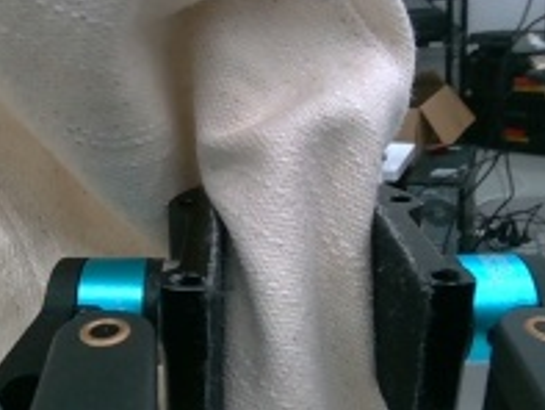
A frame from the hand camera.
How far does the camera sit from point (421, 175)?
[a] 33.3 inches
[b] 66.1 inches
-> [b] 66.1 inches
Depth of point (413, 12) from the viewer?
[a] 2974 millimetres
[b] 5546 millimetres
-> [a] 2974 millimetres
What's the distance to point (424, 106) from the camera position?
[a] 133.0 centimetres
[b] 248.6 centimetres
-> [b] 248.6 centimetres
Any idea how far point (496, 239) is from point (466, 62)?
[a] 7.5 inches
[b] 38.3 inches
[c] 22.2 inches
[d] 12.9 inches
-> [b] 38.3 inches
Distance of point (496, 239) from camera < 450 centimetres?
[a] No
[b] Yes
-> [b] Yes
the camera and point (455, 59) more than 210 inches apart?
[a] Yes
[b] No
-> [b] No
